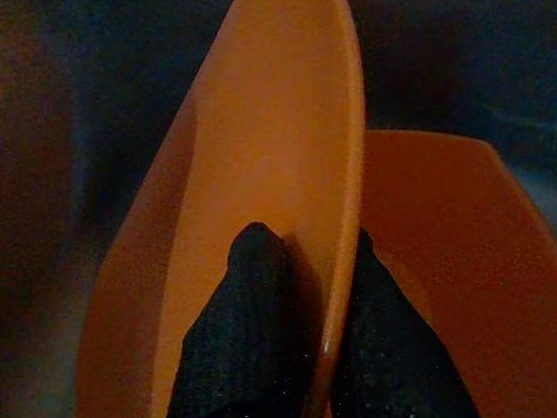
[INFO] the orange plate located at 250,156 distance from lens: 13.6 cm.
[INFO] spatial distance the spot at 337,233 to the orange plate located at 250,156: 7.0 cm.
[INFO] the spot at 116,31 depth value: 23.2 cm.
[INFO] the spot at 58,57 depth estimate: 20.8 cm.
